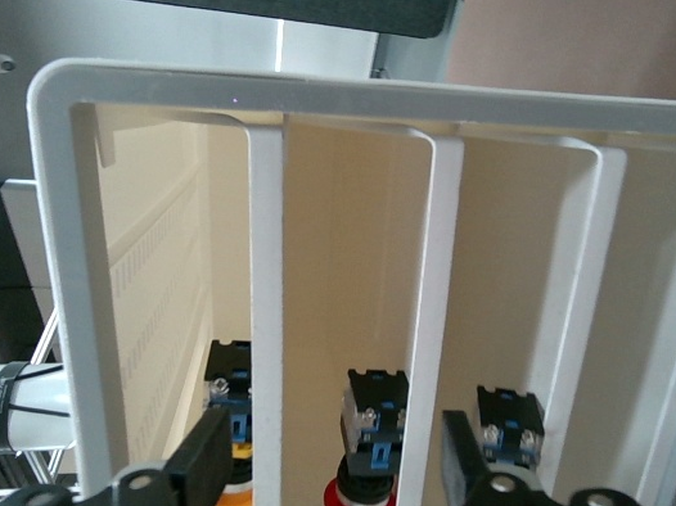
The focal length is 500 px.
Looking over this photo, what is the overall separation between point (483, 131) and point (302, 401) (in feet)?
0.515

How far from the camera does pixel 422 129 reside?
180 mm

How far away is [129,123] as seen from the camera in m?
0.205

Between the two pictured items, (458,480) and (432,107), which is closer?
(458,480)

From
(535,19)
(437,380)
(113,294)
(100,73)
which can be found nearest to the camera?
(100,73)

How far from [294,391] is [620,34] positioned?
0.993 ft

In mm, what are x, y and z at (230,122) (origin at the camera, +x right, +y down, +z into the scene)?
(-35, -43, 168)

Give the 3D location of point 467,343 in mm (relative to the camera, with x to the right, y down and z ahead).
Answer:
(62, 44, 237)

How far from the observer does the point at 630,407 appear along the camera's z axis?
9.83 inches

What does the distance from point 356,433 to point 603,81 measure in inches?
11.15

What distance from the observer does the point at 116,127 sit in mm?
189

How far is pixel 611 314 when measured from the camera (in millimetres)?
223

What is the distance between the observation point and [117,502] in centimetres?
10.7

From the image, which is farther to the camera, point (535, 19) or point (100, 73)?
point (535, 19)

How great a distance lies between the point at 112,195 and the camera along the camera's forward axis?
18.8cm

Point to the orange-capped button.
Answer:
[231, 424]

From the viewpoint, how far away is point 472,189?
209 mm

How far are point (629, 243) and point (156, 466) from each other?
205mm
